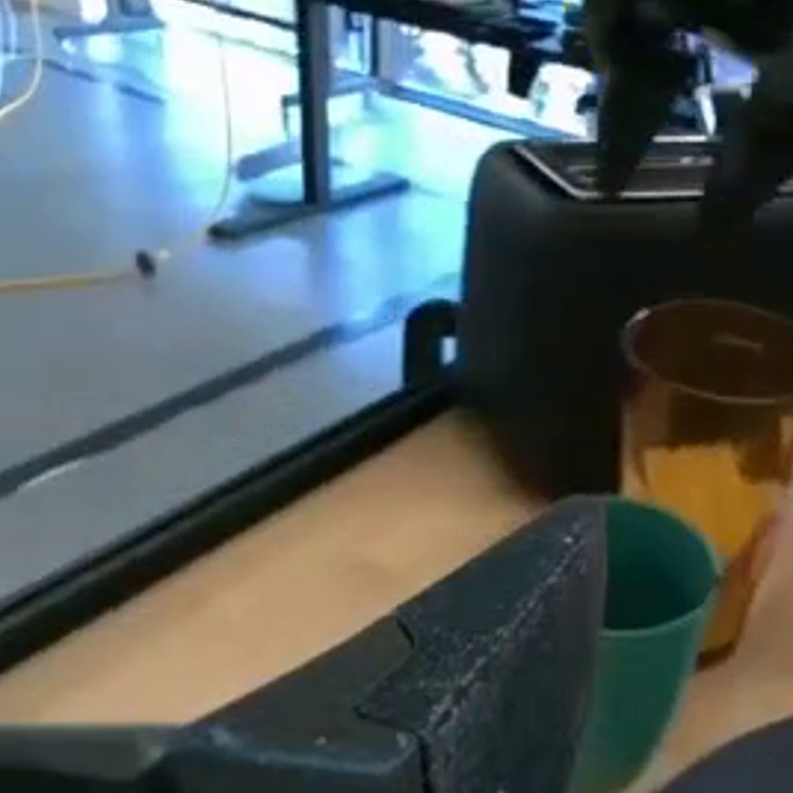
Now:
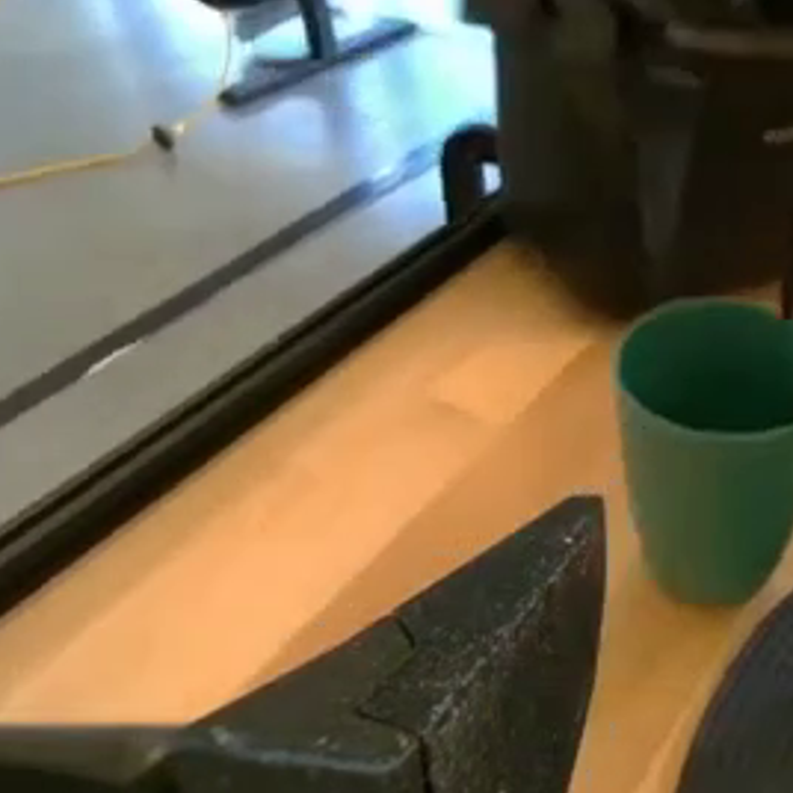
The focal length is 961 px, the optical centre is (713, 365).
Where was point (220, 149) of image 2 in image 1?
[201, 278]
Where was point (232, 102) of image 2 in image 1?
[221, 235]
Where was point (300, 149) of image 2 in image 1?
[280, 286]
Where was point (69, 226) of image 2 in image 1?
[36, 338]
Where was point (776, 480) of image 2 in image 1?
[662, 668]
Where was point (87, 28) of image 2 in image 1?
[93, 152]
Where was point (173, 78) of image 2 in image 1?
[167, 207]
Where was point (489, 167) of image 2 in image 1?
[449, 340]
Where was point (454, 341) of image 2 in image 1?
[390, 503]
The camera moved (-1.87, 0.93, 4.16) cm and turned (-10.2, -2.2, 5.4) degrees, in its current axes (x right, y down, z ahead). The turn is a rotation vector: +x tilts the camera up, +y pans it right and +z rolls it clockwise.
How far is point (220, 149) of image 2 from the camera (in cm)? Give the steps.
In image 1: (201, 278)
Lens distortion: small
With the camera's turn undone = (201, 278) rotated by (10.2, 2.2, -5.4) degrees = (220, 153)
Parallax in y = 153 - 149 = 4 px, too small to triangulate
Depth ≈ 248.1 cm
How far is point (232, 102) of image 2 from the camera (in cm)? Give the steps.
In image 1: (221, 235)
Lens distortion: small
With the camera's turn undone = (221, 235) rotated by (10.2, 2.2, -5.4) degrees = (232, 106)
Parallax in y = 106 - 102 = 4 px, too small to triangulate
Depth ≈ 270.3 cm
